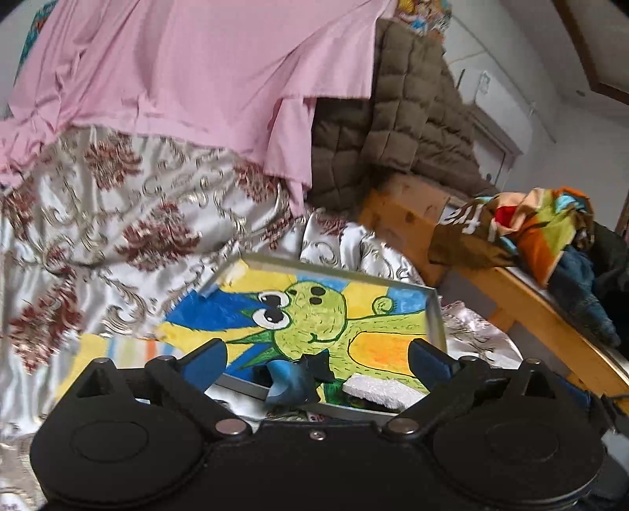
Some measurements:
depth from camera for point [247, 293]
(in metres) 0.464
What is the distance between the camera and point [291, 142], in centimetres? 72.1
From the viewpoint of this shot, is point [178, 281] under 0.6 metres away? yes
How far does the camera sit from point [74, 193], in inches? 16.4
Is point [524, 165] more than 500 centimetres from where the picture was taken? no
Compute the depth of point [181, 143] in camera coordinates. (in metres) 0.622
